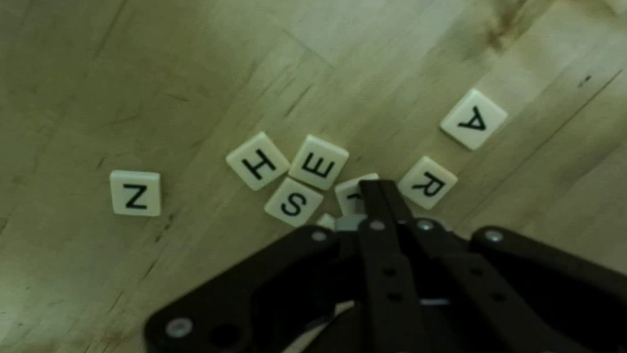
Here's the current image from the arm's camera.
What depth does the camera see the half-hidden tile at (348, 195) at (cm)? about 17.5 cm
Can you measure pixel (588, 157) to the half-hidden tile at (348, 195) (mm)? about 103 mm
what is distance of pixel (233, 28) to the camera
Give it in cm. about 14.0 cm
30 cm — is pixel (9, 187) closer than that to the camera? yes
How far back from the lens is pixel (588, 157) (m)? about 0.180 m
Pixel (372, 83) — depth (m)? about 0.155 m
